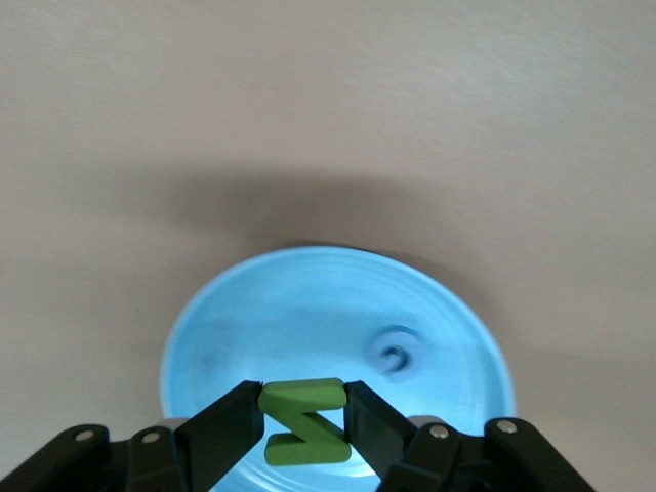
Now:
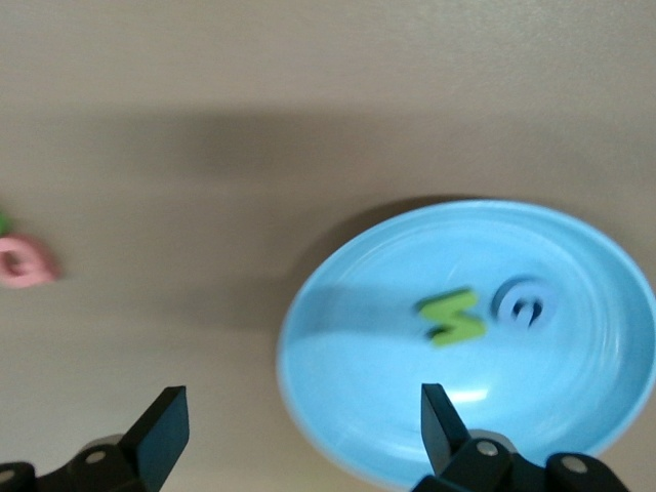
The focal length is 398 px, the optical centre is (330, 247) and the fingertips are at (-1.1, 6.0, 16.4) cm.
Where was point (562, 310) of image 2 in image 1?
[431, 361]
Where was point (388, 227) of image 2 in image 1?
[267, 262]
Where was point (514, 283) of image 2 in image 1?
[387, 330]
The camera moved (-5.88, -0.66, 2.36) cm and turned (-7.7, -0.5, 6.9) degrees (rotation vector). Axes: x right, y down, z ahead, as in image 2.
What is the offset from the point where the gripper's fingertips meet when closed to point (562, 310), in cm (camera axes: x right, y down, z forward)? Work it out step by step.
Same point in image 1: (431, 361)
Lens distortion: small
With the camera's turn undone = (431, 361) rotated by (7.7, 0.5, -6.9) degrees = (441, 293)
Parallax in x = 441 - 562 = -121 px
Pixels from centre = 441 - 330 = 111 px
Depth = (focal length · move right - pixels from centre · move ahead) / parallax = (398 · (-5.88) - 111 · 2.36) / (-121) = (-2340.24 - 261.96) / (-121) = -2602.2 / (-121) = 21.5 cm
Right of the camera ≈ 12.7 cm
Down from the camera ≈ 3.4 cm
Offset = (right, down, depth) - fingertips = (12.7, 3.4, 21.5) - (-1.1, 6.0, 16.4) = (13.8, -2.6, 5.1) cm
Would closing now pinch that exact spot? no
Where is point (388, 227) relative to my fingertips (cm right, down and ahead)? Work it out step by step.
Same point in image 1: (267, 262)
Lens distortion: small
With the camera's turn undone = (267, 262) rotated by (7.7, 0.5, -6.9) degrees = (269, 216)
Parallax in x = 269 - 388 = -119 px
Pixels from centre = 269 - 330 = -61 px
Depth = (focal length · move right - pixels from centre · move ahead) / parallax = (398 · (-5.88) - (-61) · 2.36) / (-119) = (-2340.24 - (-143.96)) / (-119) = -2196.28 / (-119) = 18.5 cm
Right of the camera = (x - centre x) · depth / focal length = (388 - 330) · 18.5 / 398 = 2.7 cm
Down from the camera = (y - centre y) · depth / focal length = (227 - 247) · 18.5 / 398 = -0.9 cm
Offset = (right, down, depth) - fingertips = (2.7, -0.9, 18.5) - (-1.1, 6.0, 16.4) = (3.8, -6.9, 2.1) cm
Would closing now pinch that exact spot? no
